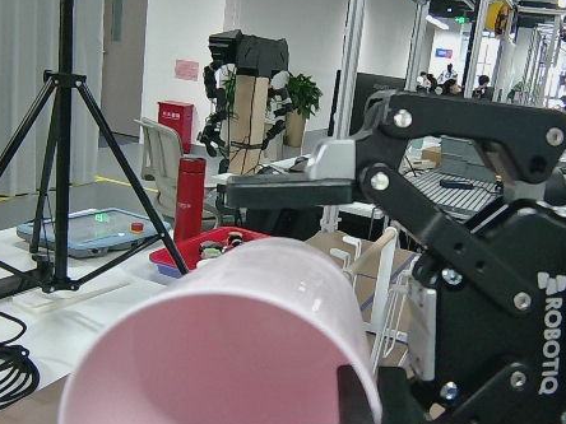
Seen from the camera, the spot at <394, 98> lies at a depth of 7 in.
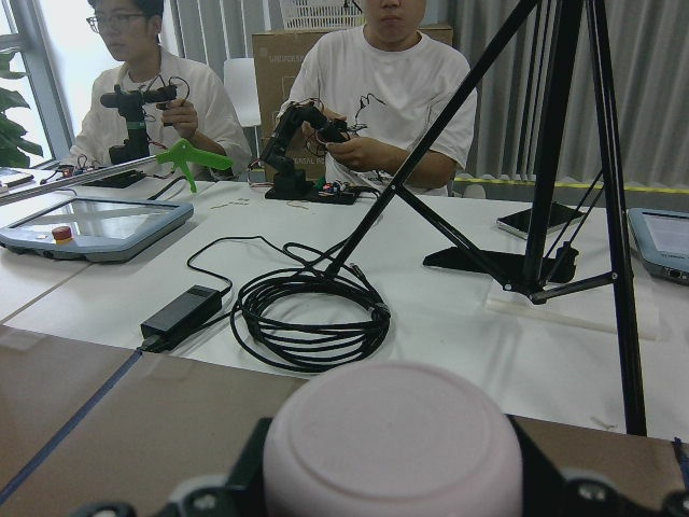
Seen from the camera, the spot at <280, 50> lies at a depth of 93 in.
